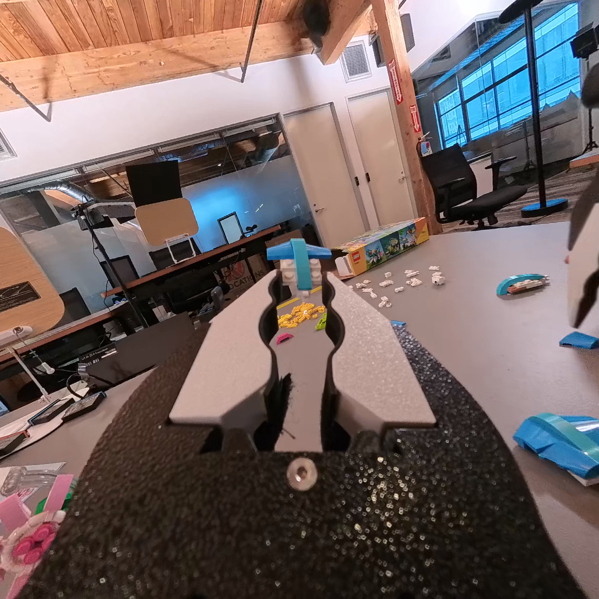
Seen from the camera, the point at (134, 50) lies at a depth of 3.02 meters.
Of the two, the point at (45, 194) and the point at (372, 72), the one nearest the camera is the point at (45, 194).
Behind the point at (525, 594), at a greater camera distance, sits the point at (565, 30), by 3.97 meters.
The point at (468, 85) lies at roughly 4.66 meters from the camera.
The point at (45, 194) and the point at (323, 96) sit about 4.14 meters from each other.
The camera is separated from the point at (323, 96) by 3.99 meters.
